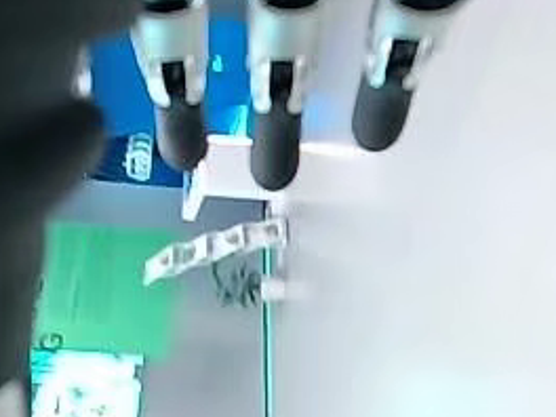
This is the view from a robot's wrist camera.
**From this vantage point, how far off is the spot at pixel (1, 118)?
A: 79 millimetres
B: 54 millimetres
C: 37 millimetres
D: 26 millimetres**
B

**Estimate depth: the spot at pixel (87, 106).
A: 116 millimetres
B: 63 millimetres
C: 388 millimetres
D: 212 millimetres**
B

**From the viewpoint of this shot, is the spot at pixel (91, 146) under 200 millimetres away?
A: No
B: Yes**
B

